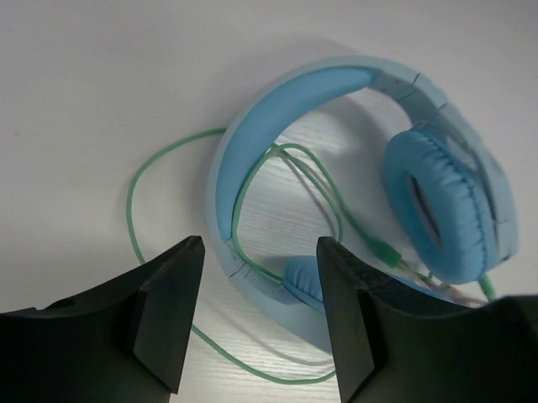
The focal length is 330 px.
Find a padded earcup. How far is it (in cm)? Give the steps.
Location: (438, 201)
Opposite edges: (399, 133), (481, 274)
Size in pixels = sqrt((481 - 399)^2 + (274 - 133)^2) = 163 px
Actual size: about 10.7 cm
Depth = focal length * actual size / size in pixels = 330 * 10.7 / 163 = 21.7 cm
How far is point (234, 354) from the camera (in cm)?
25.1
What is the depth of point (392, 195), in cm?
26.3
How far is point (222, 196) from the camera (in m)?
0.210
